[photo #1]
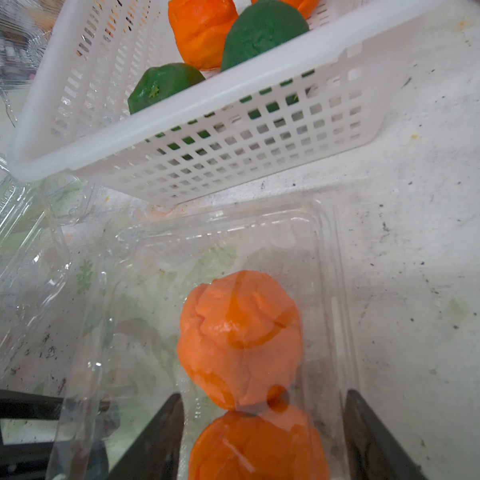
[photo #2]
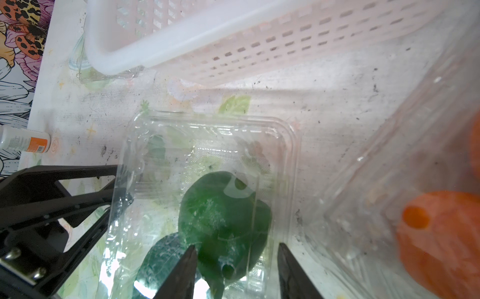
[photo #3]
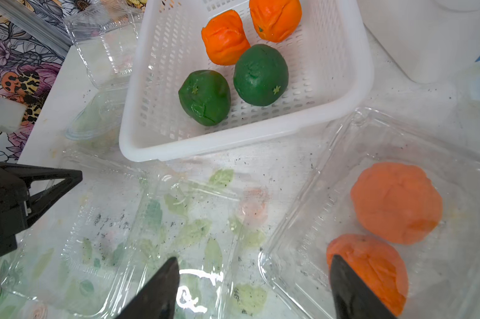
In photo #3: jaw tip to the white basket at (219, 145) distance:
114 millimeters
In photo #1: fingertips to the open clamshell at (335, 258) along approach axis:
93 millimeters
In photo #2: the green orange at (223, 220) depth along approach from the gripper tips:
20 millimeters
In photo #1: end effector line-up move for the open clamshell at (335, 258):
47 millimeters to the right and 5 millimeters up
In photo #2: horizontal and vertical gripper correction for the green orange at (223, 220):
9 millimeters to the left and 1 millimeter up
